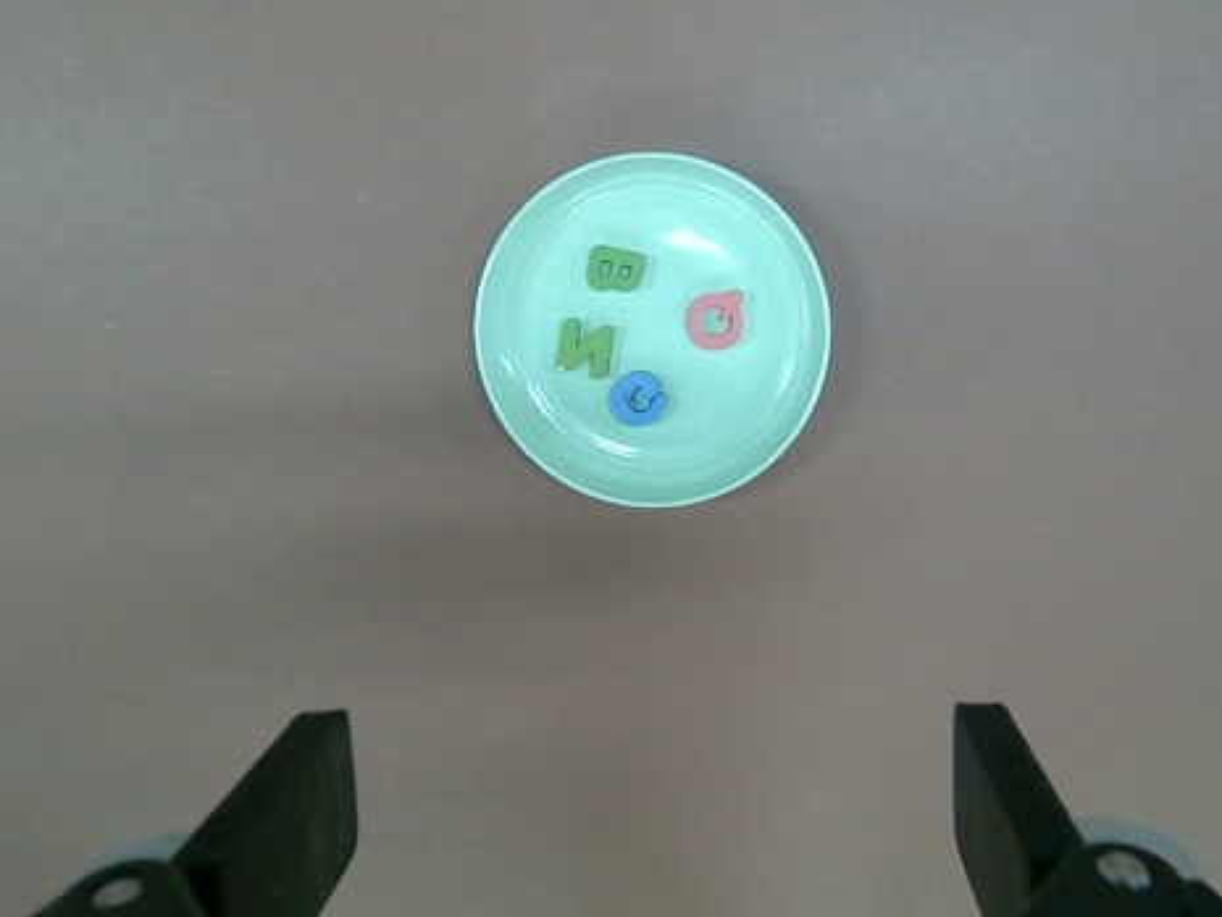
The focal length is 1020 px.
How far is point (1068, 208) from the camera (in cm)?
57.3
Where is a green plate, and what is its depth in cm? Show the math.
Position in the image: (653, 311)
Edge pixels: (476, 329), (829, 329)
Apparent size = 829 - 476 = 353 px
True size: about 19.7 cm
Distance from the camera = focal length * true size / apparent size = 1020 * 19.7 / 353 = 56.9 cm
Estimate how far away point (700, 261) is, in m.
0.580
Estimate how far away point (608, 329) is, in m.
0.584
